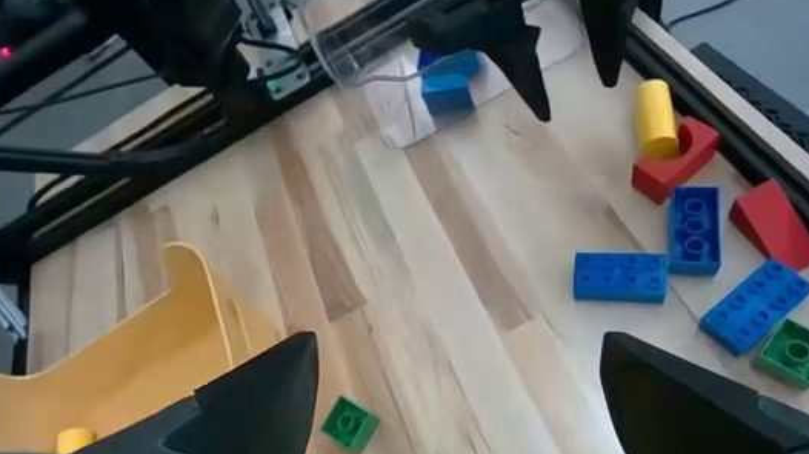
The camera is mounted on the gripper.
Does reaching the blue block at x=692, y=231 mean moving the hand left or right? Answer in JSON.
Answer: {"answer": "right"}
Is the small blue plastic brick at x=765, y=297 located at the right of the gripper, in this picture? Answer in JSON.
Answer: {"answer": true}
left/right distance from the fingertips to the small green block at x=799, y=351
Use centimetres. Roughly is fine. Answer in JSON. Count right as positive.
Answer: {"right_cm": 23}
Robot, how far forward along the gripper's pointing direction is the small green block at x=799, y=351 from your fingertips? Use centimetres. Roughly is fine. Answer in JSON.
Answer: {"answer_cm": 18}
